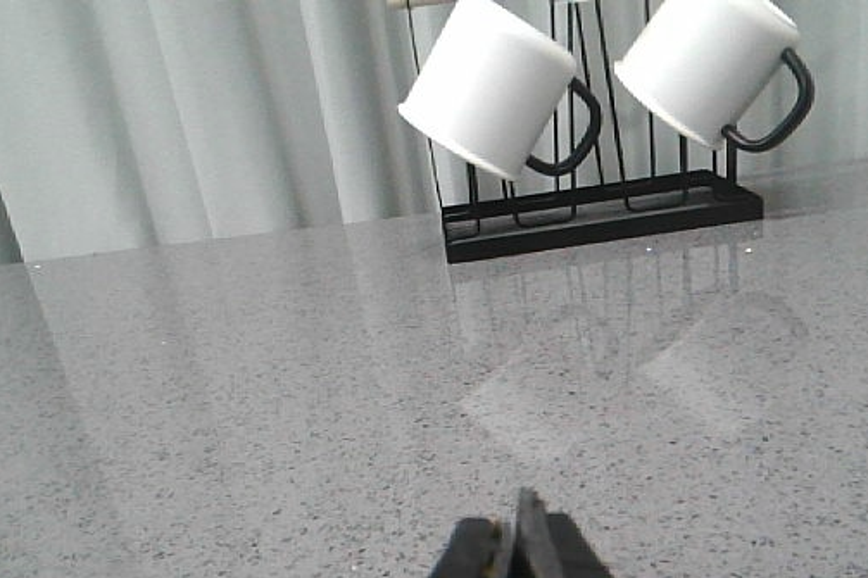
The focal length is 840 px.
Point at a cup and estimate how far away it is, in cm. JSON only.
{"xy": [494, 78], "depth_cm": 51.9}
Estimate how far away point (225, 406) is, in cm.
41.2
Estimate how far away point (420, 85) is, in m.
0.548
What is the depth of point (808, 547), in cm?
25.5
